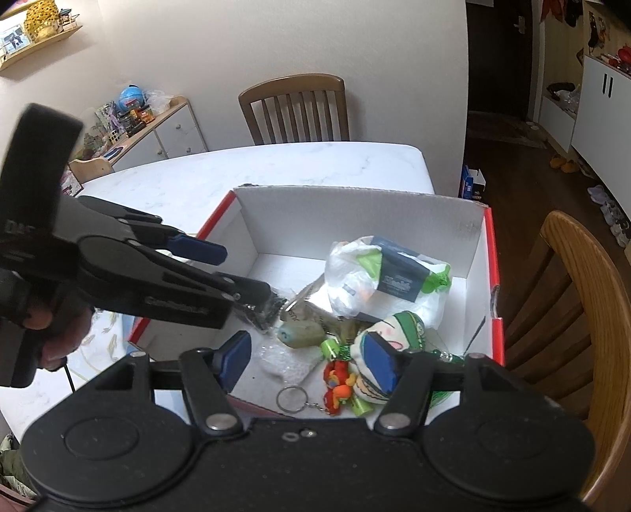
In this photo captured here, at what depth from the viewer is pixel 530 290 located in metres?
0.452

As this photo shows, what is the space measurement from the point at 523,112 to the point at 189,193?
3094 mm

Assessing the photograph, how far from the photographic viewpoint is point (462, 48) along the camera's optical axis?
0.804 meters

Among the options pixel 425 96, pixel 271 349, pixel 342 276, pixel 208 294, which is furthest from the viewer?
pixel 425 96

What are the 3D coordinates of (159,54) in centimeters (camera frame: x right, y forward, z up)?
(-73.0, 100.0, 104.8)

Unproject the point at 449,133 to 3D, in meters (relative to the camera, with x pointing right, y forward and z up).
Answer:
(0.635, 1.127, 0.618)

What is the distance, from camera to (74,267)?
0.342ft

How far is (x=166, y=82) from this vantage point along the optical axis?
112.9cm

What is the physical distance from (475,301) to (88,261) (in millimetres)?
298

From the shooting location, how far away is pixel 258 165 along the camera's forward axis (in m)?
0.584

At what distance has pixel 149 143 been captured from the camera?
3.345 feet

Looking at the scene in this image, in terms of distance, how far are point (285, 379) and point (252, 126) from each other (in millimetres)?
1208

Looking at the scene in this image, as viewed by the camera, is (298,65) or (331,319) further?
(298,65)

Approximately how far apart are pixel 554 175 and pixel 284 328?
2358mm

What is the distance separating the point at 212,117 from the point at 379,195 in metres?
1.344

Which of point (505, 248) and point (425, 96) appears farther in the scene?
point (505, 248)

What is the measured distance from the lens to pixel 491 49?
166.1cm

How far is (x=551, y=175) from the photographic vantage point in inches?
60.78

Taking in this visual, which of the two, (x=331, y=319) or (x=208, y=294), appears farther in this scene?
(x=331, y=319)

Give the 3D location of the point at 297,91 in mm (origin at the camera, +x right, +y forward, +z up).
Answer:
(-52, 1056, 738)

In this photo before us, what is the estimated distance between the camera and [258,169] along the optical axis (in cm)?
57.5

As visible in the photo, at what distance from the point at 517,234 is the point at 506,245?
134 mm

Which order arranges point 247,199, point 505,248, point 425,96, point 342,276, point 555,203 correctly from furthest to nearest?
point 555,203 > point 505,248 > point 425,96 > point 247,199 > point 342,276
